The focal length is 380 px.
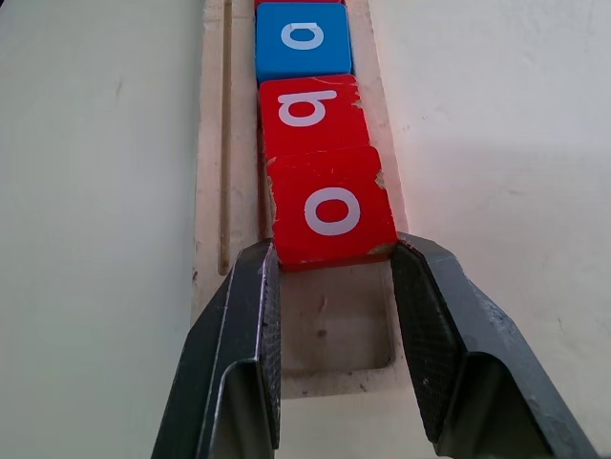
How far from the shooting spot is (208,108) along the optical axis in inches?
4.72

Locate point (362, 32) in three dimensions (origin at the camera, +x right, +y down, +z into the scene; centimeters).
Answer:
(2.2, -6.9, 13.0)

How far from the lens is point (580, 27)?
0.144m

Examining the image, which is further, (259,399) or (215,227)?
(215,227)

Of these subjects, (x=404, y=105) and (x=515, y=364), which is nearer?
(x=515, y=364)

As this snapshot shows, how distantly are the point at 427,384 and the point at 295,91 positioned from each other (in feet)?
0.293

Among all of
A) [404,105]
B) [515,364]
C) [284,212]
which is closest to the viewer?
[515,364]

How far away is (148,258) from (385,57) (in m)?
0.107

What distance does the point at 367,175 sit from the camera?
9.7cm

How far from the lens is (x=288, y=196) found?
0.096m

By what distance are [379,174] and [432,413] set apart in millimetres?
56

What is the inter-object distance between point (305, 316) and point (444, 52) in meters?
0.110

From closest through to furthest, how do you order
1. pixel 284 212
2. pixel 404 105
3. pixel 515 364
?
pixel 515 364
pixel 284 212
pixel 404 105

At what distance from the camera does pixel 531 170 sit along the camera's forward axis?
0.397 feet

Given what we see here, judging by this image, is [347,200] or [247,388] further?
[347,200]

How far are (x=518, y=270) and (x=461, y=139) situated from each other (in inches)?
1.81

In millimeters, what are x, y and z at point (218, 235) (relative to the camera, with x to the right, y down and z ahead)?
(-23, 2, 106)

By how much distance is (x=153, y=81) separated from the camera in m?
0.132

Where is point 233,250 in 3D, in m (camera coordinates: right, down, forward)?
(-0.019, 0.006, 0.105)

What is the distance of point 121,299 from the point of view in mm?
104

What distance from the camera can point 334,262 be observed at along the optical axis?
0.091 metres

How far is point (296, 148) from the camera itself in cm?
10.3

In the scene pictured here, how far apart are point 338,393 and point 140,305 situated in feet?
0.191
